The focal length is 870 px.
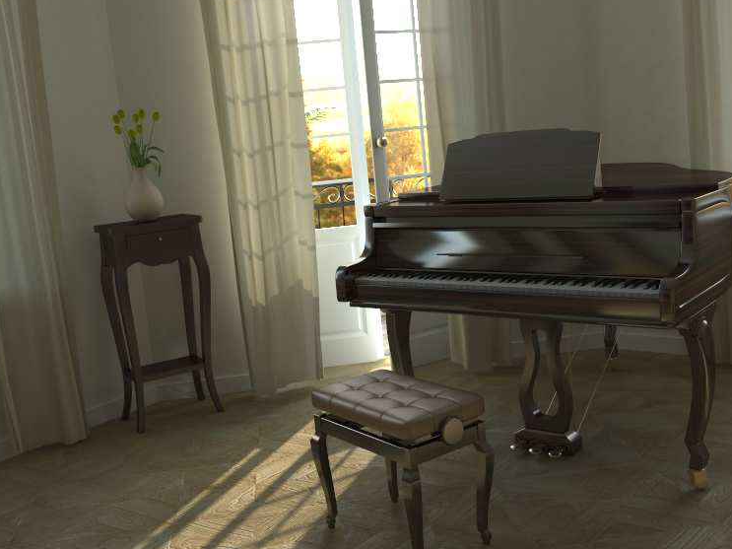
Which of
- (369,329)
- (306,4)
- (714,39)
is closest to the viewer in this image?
(714,39)

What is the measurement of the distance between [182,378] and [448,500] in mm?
2264

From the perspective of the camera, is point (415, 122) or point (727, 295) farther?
point (415, 122)

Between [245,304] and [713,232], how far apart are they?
8.95 ft

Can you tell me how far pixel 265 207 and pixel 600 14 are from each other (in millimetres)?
2292

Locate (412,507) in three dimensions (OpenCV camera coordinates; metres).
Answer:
(0.15, 0.77, 2.90)

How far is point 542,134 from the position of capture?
143 inches

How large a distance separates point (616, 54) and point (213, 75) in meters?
2.36

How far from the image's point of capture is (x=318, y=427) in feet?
10.9

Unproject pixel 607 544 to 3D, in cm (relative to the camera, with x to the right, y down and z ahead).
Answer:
(84, 94, 309)

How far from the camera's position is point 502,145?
373cm

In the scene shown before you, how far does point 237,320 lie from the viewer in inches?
207

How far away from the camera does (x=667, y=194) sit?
3.38 meters

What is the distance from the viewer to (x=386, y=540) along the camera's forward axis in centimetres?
326

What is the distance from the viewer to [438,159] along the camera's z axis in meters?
5.09

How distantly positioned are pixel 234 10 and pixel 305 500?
8.81ft

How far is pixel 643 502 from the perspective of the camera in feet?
11.1

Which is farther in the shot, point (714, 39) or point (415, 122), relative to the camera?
point (415, 122)

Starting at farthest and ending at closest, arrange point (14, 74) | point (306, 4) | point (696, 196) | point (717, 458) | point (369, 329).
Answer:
point (369, 329)
point (306, 4)
point (14, 74)
point (717, 458)
point (696, 196)

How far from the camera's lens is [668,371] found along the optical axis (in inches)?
196

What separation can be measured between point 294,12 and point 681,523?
3269mm

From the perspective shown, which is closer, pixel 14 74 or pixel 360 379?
pixel 360 379

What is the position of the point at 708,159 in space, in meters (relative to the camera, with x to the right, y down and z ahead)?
(1.89, -0.64, 4.83)
